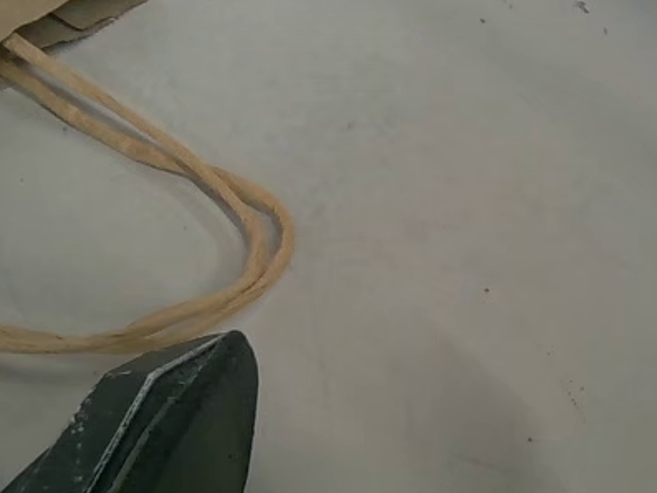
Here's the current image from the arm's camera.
How far away does the handles at pixel (121,239) sit from the point where this was shot?
The camera is separated from the handles at pixel (121,239) by 139 mm.
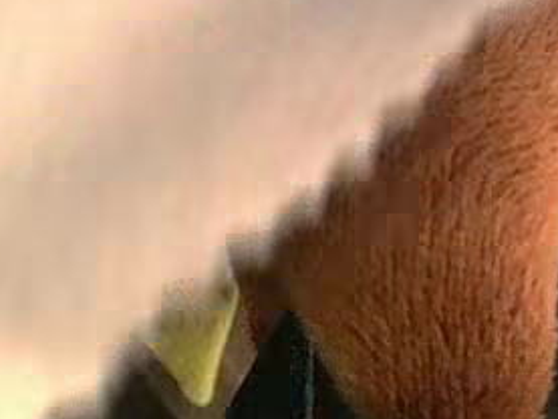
How far away does pixel (440,341) sit from the point where this was shot?
The camera is separated from pixel (440,341) by 63 mm.
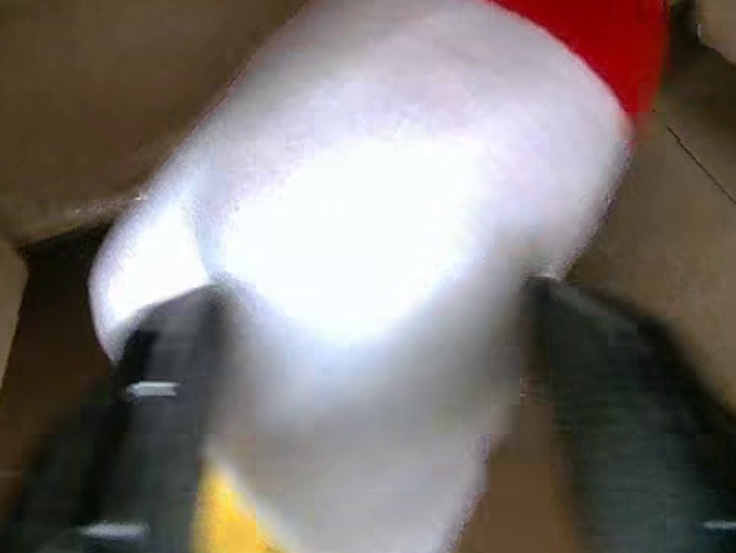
How far away does the white plush at pixel (370,231) sit from the point where this was shot?
The camera is separated from the white plush at pixel (370,231) by 99 mm.
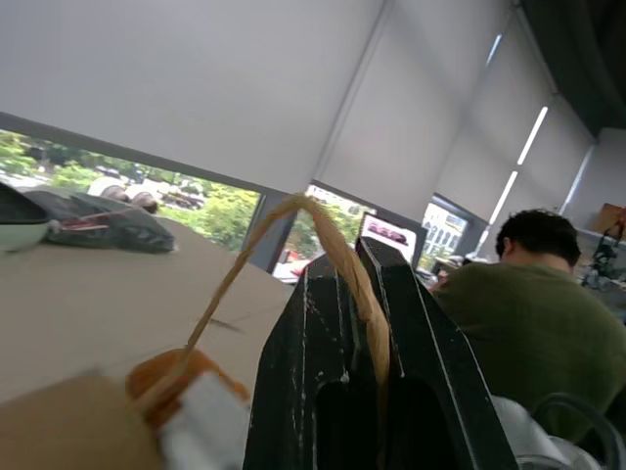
How far away does pixel (228,23) sit from the point where this was shot?
The camera is separated from pixel (228,23) by 934 mm.
